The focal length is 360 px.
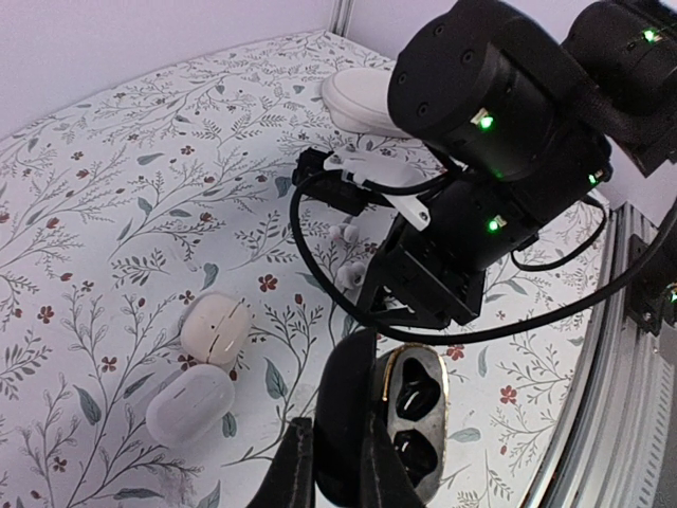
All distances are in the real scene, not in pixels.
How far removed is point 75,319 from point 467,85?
0.307 metres

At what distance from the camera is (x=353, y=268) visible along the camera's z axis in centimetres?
31.1

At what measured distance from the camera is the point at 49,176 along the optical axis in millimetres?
319

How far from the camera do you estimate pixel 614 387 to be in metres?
0.284

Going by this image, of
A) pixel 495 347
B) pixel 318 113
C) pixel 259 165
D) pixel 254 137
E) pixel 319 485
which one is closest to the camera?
pixel 319 485

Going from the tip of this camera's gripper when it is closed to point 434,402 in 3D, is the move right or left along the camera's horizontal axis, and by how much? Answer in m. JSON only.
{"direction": "right", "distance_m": 0.031}

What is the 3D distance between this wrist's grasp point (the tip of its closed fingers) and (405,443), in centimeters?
2.2

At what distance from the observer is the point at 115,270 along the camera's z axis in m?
0.272

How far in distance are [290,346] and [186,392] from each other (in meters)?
0.087

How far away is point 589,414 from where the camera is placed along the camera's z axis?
0.265 metres

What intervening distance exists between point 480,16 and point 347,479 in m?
0.154

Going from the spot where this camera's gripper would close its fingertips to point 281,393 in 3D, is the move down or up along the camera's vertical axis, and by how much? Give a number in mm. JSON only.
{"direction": "down", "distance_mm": 50}

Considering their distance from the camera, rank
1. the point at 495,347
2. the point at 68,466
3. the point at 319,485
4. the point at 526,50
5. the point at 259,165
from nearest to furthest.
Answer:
the point at 319,485, the point at 526,50, the point at 68,466, the point at 495,347, the point at 259,165

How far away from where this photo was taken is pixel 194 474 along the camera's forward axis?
192mm

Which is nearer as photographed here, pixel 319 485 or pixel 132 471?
pixel 319 485

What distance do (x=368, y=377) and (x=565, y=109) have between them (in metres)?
0.132

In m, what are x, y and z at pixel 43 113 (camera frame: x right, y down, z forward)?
(-0.427, -0.199, 0.383)

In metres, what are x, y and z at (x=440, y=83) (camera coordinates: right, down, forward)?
(0.039, -0.062, 0.122)

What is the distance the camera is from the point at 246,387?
238 millimetres

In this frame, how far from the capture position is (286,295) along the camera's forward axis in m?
0.292

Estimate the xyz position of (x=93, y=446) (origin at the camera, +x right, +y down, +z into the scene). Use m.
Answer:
(-0.166, 0.135, 0.184)

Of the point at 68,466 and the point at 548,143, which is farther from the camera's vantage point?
the point at 68,466

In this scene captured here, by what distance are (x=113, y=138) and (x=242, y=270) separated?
0.858 ft

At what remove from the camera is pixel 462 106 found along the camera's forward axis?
11.2 cm

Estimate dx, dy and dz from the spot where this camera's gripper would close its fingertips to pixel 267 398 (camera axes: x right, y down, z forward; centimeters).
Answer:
(-4.9, 5.3, 14.3)

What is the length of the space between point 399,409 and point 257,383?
0.168 meters

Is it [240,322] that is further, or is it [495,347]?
[495,347]
